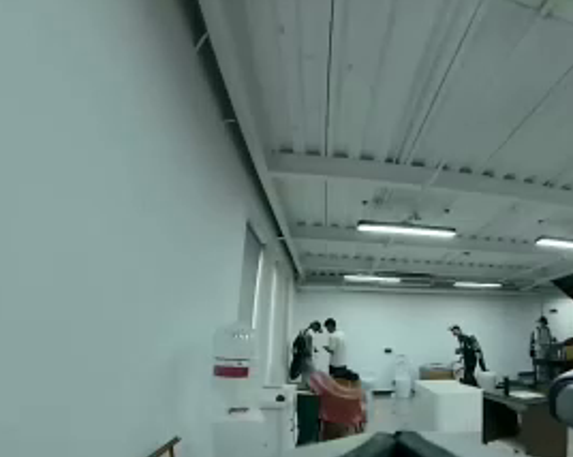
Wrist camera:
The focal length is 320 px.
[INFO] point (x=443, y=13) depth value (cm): 138.3
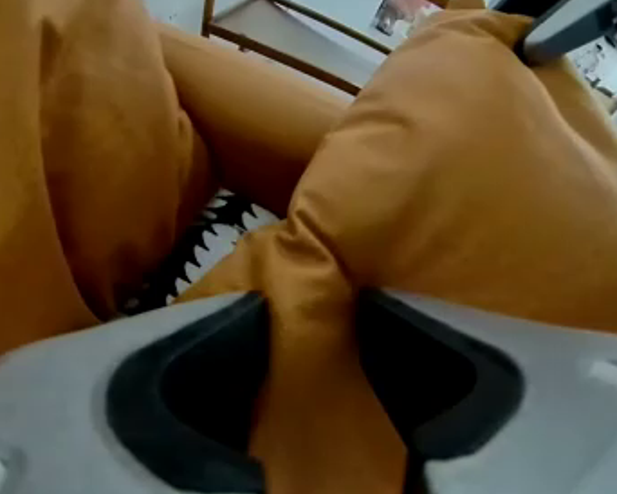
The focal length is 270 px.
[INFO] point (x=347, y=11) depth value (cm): 72.2
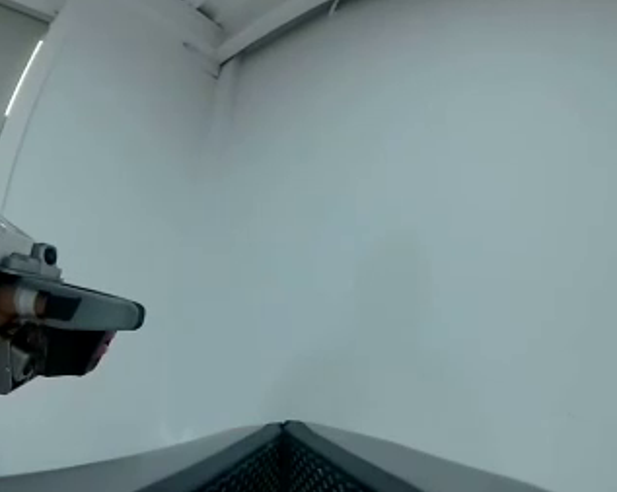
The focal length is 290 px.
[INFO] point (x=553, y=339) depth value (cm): 62.3
